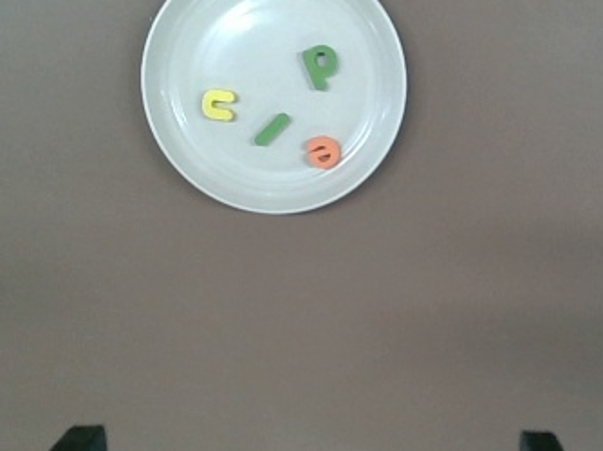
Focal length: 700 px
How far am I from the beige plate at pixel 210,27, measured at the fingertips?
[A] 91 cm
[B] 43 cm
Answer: B
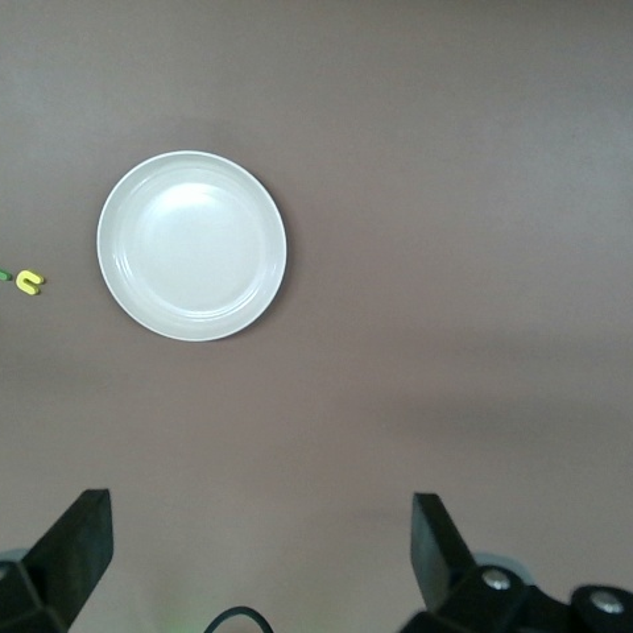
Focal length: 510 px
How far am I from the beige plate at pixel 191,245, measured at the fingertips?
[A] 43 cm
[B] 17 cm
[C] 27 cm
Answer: A
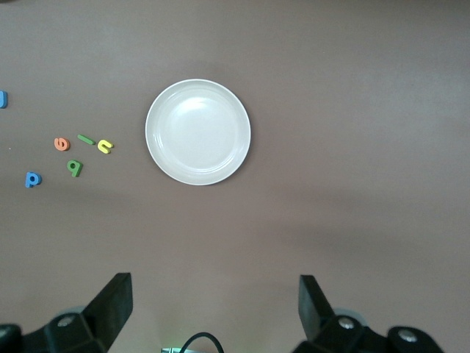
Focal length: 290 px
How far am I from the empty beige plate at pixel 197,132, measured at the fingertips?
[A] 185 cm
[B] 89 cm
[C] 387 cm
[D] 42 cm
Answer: D
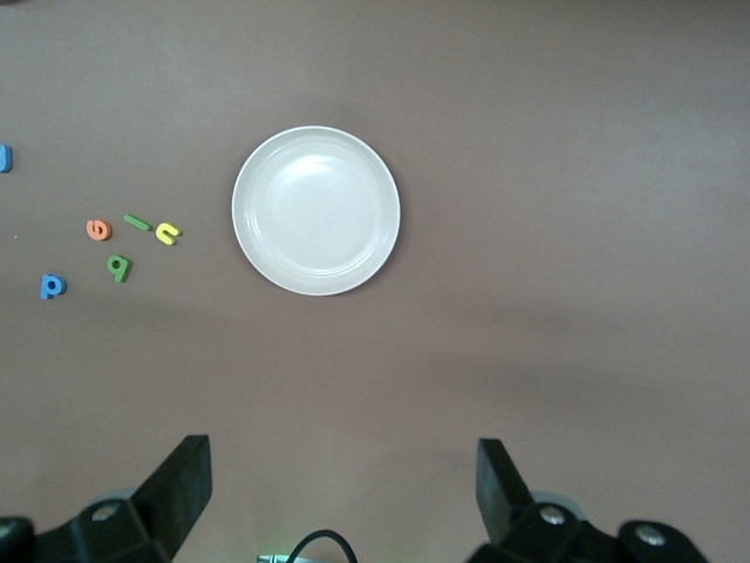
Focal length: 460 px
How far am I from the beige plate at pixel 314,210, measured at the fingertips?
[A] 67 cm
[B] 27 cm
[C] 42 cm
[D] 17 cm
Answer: C
